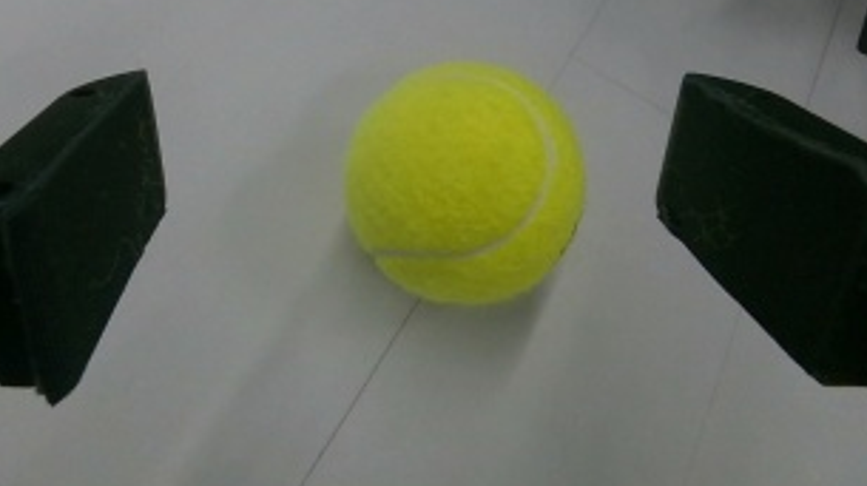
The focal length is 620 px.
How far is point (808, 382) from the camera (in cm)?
19.8
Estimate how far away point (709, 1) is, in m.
0.277
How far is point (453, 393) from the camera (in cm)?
17.9
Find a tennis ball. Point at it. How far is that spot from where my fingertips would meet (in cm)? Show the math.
Where the fingertips would meet: pixel (399, 132), depth ≈ 10.8 cm
Tennis ball: pixel (467, 174), depth ≈ 14.3 cm
Forward = object depth − fingertip depth = 14.3 − 10.8 = 3.5 cm
Right of the fingertips ≈ 1.7 cm
Down from the fingertips ≈ 0.8 cm
Total distance = √(forward² + right² + down²) = √(3.5² + 1.7² + 0.8²) = 4.0 cm
